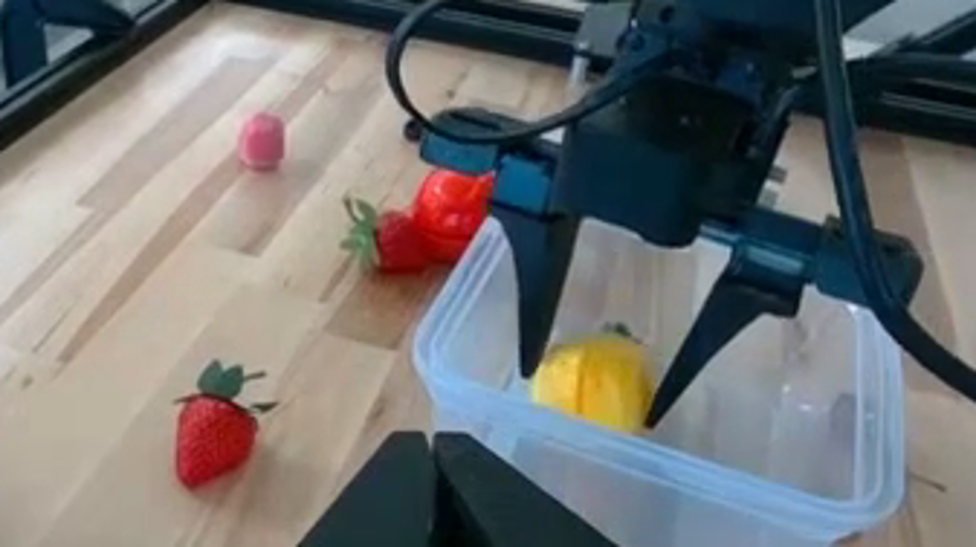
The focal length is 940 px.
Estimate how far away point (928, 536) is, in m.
0.37
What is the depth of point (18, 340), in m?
0.43
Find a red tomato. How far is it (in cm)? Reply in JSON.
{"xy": [432, 209], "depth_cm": 48.7}
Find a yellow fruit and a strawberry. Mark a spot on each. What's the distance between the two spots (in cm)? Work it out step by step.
Yellow fruit: at (595, 383), depth ≈ 38.5 cm
Strawberry: at (215, 441), depth ≈ 36.5 cm
Gap across the image ≈ 15.4 cm
Depth gap = 38.5 − 36.5 = 2.0 cm
Straight-line distance = √(gap across the image² + depth gap²) = √(15.4² + 2.0²) = 15.5 cm
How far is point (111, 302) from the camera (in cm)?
45.6
